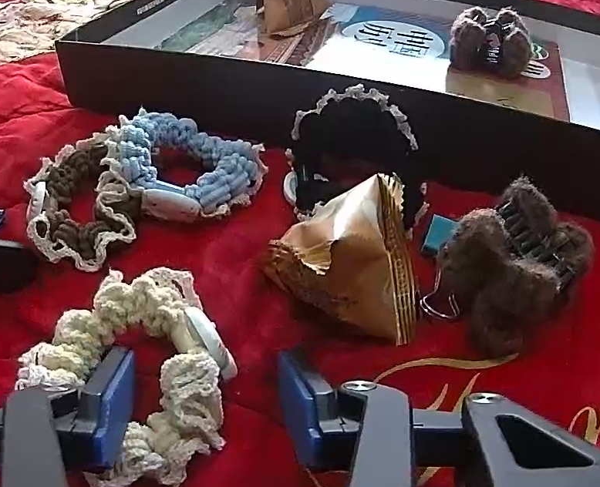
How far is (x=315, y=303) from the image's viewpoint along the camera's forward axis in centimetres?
18.2

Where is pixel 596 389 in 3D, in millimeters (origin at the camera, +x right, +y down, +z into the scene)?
(97, 47, 163)

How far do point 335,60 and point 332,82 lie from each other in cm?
10.8

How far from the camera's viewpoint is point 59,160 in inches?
9.56

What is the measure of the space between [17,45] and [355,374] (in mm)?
371

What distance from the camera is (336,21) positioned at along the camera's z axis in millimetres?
397

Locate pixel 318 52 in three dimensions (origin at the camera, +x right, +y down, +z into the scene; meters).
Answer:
(0.014, -0.121, 0.351)

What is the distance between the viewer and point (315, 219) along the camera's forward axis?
17.7cm

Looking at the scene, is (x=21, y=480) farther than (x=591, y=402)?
No

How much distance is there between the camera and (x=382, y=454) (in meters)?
0.077

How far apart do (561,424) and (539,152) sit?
11.9 centimetres

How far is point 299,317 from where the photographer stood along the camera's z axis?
0.187m

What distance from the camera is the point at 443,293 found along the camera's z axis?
0.193 m

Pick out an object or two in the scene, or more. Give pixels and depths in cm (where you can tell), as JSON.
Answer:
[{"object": "black shallow cardboard box", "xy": [187, 82], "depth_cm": 26.8}, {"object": "cream crocheted scrunchie", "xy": [136, 376]}]

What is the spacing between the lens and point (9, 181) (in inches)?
9.53

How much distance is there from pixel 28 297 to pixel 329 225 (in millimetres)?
108

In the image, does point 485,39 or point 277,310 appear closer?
point 277,310

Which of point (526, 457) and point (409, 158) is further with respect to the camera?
point (409, 158)
